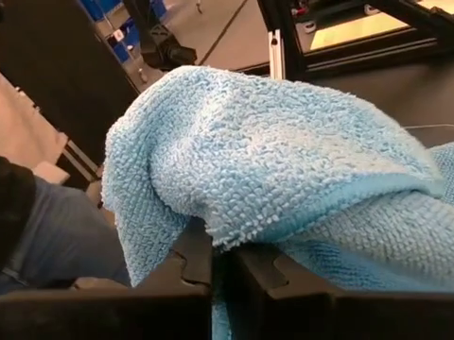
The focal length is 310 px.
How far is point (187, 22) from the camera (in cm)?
417.8
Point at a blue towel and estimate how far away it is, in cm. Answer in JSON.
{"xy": [273, 157], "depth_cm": 8.3}
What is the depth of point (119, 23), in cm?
356.4
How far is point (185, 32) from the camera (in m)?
3.88
